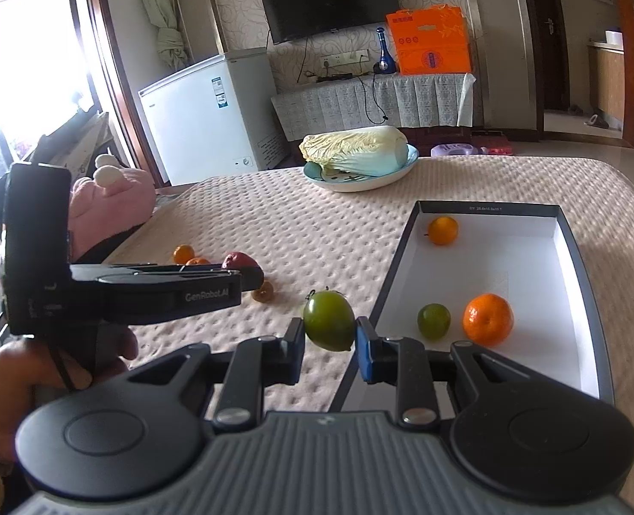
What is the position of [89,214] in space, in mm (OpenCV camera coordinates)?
(-445, -79, 500)

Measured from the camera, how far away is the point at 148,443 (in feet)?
0.14

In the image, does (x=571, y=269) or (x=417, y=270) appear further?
(x=417, y=270)

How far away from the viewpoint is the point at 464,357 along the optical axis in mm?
79

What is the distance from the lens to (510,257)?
0.29 metres

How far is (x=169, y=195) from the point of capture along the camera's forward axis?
0.74 metres

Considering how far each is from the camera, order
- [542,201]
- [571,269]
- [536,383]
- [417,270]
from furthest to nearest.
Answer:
[542,201], [417,270], [571,269], [536,383]

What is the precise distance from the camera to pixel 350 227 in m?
0.41

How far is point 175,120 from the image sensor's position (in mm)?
1866

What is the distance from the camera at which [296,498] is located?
37mm

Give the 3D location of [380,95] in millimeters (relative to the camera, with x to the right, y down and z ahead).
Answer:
(353, -905, 1588)

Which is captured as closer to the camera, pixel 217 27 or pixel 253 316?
pixel 253 316

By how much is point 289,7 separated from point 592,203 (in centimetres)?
220.2

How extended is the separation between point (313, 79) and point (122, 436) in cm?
239.8

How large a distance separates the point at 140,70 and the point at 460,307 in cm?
269.3

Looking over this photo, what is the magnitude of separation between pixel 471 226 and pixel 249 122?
1.78 metres

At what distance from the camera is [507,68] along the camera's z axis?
1482mm

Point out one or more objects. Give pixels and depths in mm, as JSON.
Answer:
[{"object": "small green fruit", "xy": [433, 320], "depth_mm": 227}, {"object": "grey box", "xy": [391, 272], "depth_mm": 266}, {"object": "large tangerine", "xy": [488, 319], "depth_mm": 199}, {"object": "smaller orange", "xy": [442, 230], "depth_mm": 318}, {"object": "green tomato", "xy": [329, 320], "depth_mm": 137}]
